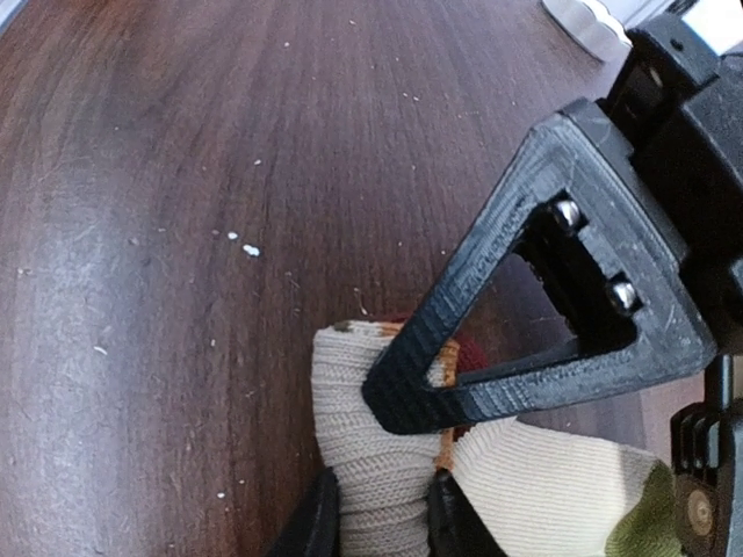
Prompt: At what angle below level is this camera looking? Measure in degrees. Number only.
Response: 57

